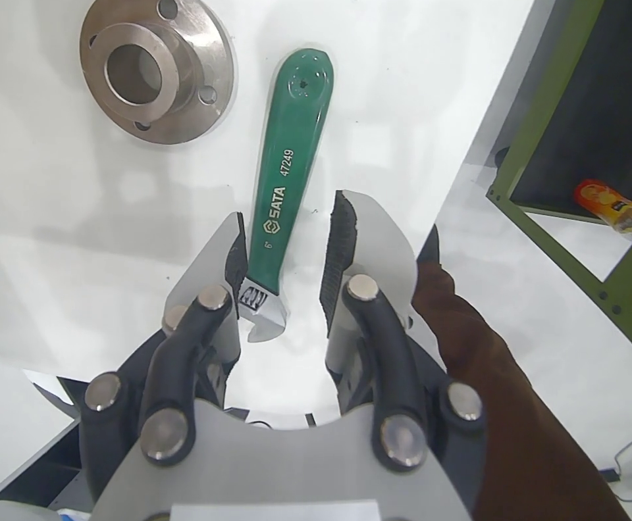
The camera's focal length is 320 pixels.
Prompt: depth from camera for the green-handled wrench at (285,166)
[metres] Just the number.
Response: 0.122

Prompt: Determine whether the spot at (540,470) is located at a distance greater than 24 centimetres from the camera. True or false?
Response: True

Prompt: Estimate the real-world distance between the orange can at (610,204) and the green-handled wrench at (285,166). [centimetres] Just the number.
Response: 77.7

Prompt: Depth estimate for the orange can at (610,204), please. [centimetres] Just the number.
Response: 62.0

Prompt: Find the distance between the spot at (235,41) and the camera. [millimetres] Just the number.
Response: 102

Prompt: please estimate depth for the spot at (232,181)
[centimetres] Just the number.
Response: 13.7

